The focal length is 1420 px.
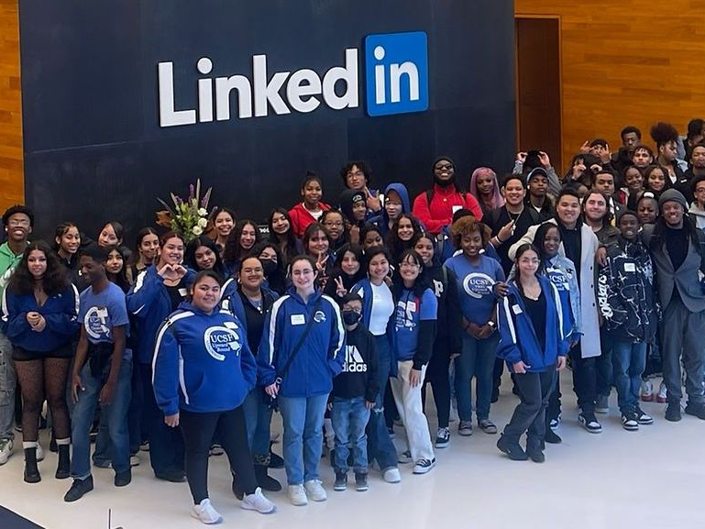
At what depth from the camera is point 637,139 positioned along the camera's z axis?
12050 mm

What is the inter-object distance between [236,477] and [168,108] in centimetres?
354

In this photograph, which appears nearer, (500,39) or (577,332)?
(577,332)

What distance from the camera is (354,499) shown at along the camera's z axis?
8.13 metres

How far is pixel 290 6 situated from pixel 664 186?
323 cm

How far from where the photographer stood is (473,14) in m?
12.6

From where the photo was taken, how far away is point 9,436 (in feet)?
28.9

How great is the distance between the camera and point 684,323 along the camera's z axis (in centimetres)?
934

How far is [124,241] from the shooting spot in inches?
410

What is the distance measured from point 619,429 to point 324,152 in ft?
11.9

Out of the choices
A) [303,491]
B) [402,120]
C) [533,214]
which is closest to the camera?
[303,491]

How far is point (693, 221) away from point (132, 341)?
3705 mm

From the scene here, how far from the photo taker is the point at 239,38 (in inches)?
429

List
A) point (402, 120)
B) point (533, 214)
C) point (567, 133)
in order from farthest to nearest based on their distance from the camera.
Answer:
point (567, 133), point (402, 120), point (533, 214)

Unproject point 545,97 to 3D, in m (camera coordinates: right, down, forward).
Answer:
(2.28, -1.96, 16.75)

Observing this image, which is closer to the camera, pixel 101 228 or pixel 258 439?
pixel 258 439

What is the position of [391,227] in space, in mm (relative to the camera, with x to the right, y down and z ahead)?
(249, -231, 8990)

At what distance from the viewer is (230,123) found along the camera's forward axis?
35.8 feet

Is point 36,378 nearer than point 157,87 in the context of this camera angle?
Yes

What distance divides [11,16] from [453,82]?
4220 millimetres

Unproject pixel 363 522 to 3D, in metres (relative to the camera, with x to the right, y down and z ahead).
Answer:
(0.06, 1.41, 7.79)

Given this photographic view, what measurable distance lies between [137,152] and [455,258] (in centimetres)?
279

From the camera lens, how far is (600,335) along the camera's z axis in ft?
30.1
